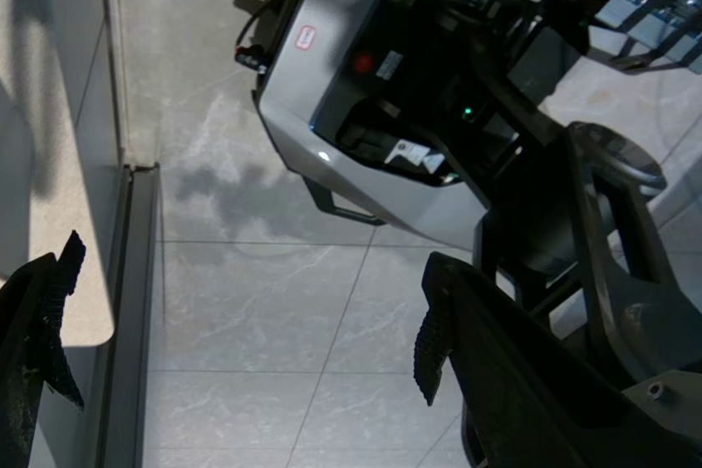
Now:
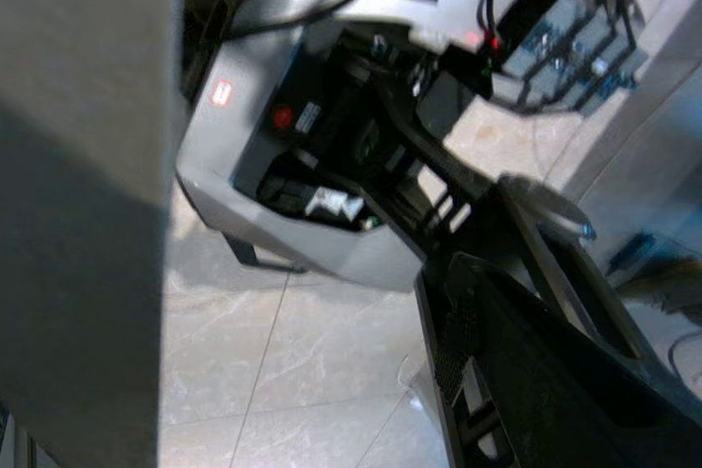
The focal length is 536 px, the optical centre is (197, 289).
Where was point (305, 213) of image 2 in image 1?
[384, 163]
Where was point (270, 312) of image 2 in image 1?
[352, 270]
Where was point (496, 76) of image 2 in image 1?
[593, 28]
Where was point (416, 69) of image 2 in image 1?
[517, 24]
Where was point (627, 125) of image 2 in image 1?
out of view
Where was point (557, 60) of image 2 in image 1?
[662, 10]
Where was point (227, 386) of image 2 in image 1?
[304, 340]
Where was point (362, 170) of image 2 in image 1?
[444, 124]
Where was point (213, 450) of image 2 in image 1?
[287, 404]
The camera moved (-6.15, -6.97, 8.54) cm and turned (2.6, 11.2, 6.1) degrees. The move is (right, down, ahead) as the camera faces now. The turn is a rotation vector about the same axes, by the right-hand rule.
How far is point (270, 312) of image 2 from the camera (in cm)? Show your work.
Match in image 1: (352, 270)
Lens distortion: small
Corrected for the turn = (352, 270) rotated by (-2.6, -11.2, -6.1) degrees = (242, 284)
Disparity in x = 242 - 270 = -28 px
Pixels from centre = 242 - 197 = 45 px
Depth = (focal length * move right - pixels from centre * move ahead) / disparity = (536 * (-6.15) - 45 * 8.54) / (-28) = (-3296.4 - 384.3) / (-28) = -3680.7 / (-28) = 131.5 cm
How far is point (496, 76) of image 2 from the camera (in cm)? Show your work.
Match in image 1: (593, 28)
Lens distortion: too large to triangulate
Depth by eye: about 69.9 cm
